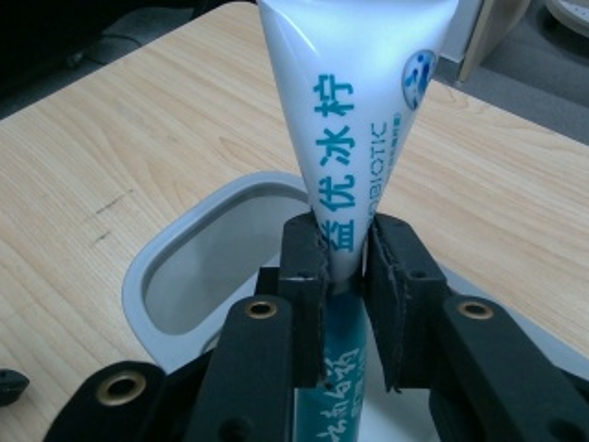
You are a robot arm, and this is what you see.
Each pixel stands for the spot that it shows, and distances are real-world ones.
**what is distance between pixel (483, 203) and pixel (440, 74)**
48.9 inches

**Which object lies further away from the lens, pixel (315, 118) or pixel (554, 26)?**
pixel (554, 26)

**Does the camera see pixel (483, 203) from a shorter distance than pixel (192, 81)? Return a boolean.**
true

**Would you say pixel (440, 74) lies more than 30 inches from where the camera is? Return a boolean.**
true

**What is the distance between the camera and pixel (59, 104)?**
14.1 inches

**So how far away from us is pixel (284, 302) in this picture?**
2.8 inches

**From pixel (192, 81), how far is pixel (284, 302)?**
13.6 inches

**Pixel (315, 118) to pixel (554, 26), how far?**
76.2 inches

